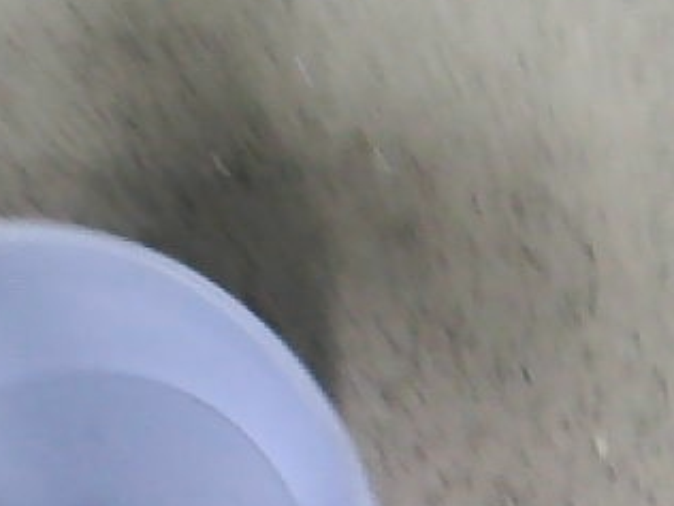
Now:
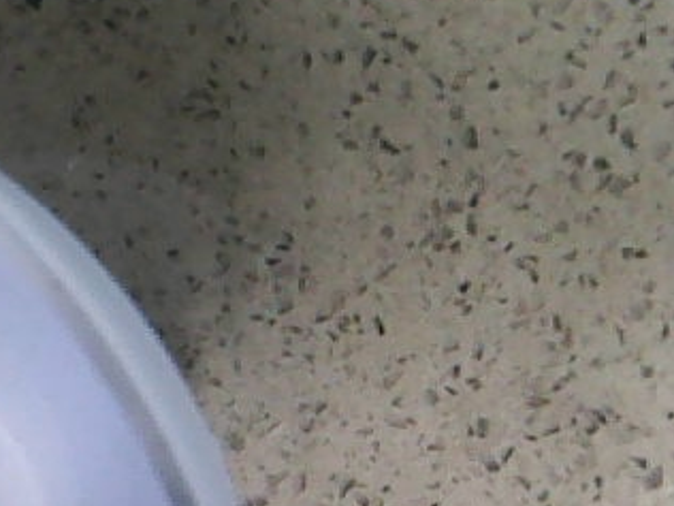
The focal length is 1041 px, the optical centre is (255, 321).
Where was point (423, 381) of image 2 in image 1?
[558, 414]
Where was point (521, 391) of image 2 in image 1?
[631, 423]
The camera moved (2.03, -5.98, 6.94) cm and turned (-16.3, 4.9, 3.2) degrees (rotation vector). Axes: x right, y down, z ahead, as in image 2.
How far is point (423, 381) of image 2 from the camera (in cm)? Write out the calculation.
Match in image 1: (558, 414)
Lens distortion: small
With the camera's turn undone = (558, 414) rotated by (16.3, -4.9, -3.2) degrees = (464, 101)
Shift in y = 101 - 381 = -280 px
Pixels from centre = 101 - 321 = -220 px
Depth = (focal length · move down - pixels from centre · move ahead) / shift = (1041 · (-5.98) - (-220) · 6.94) / (-280) = (-6225.18 - (-1526.8)) / (-280) = -4698.38 / (-280) = 16.8 cm
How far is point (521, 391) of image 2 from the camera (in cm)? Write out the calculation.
Match in image 1: (631, 423)
Lens distortion: small
With the camera's turn undone = (631, 423) rotated by (16.3, -4.9, -3.2) degrees = (534, 107)
Shift in y = 107 - 391 = -284 px
Pixels from centre = 107 - 321 = -214 px
Depth = (focal length · move down - pixels from centre · move ahead) / shift = (1041 · (-5.98) - (-214) · 6.94) / (-284) = (-6225.18 - (-1485.16)) / (-284) = -4740.02 / (-284) = 16.7 cm
